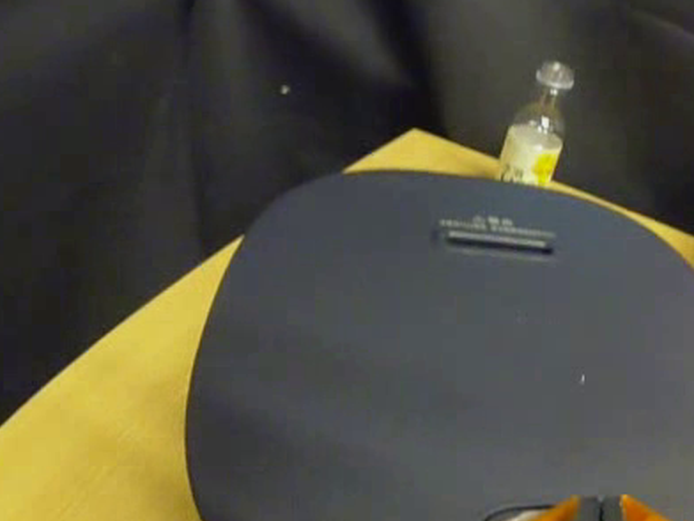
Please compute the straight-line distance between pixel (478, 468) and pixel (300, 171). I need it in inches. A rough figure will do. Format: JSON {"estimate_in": 31}
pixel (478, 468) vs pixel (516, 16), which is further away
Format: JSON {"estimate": "pixel (516, 16)"}
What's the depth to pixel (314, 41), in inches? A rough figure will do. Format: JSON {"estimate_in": 30}
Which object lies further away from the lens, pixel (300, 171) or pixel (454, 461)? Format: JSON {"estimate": "pixel (300, 171)"}
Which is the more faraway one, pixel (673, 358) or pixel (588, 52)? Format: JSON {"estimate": "pixel (588, 52)"}
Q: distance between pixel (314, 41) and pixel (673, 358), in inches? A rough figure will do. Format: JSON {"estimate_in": 29}
